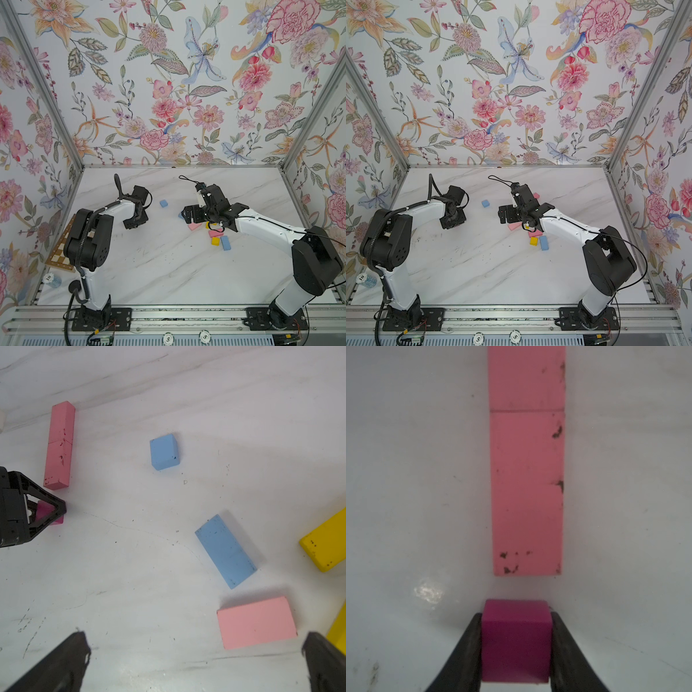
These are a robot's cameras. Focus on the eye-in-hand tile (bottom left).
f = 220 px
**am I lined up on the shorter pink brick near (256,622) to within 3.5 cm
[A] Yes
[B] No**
B

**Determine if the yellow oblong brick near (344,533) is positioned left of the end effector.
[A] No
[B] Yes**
A

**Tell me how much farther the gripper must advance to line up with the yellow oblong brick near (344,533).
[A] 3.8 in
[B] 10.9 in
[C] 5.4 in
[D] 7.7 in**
A

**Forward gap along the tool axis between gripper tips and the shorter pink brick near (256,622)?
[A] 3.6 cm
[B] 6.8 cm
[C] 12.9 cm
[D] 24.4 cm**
B

